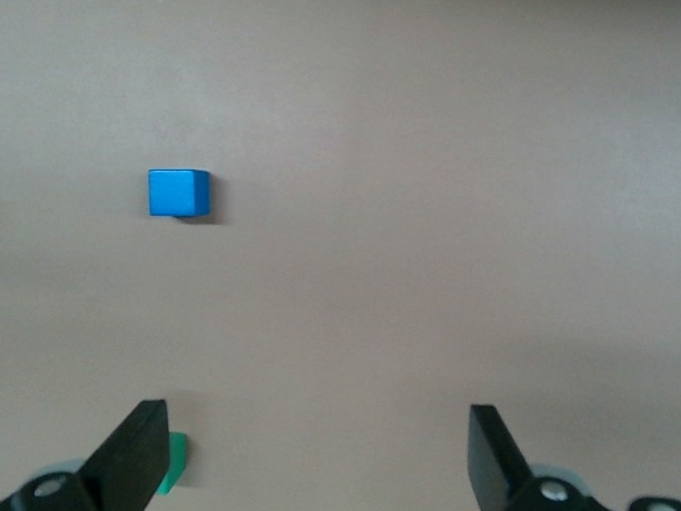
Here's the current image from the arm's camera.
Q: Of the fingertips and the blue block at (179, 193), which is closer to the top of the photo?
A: the blue block at (179, 193)
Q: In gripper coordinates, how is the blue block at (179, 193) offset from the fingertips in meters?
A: 0.177 left, then 0.053 up, then 0.395 forward
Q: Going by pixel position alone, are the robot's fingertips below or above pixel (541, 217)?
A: below
